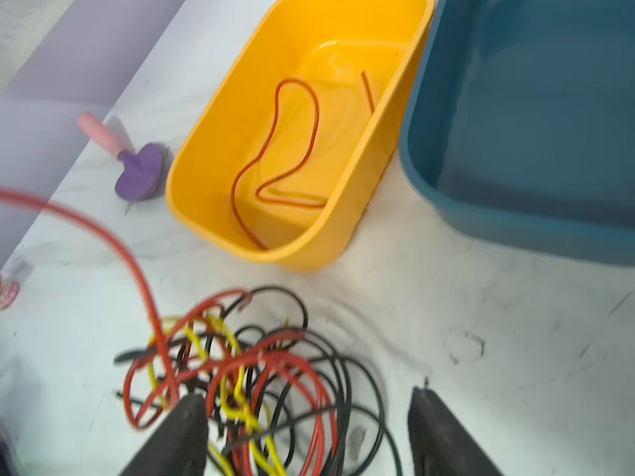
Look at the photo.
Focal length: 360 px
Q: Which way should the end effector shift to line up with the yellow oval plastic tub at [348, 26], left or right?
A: Right
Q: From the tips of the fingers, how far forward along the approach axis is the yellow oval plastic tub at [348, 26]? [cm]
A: About 32.6cm
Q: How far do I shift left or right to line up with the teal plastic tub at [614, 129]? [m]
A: Right by 0.199m
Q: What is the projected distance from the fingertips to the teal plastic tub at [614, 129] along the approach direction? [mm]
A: About 160mm
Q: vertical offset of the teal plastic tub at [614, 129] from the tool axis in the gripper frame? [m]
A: Up by 0.022m
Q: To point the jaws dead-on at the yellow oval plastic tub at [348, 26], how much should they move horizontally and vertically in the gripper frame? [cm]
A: Right by 4.7cm; up by 7.0cm
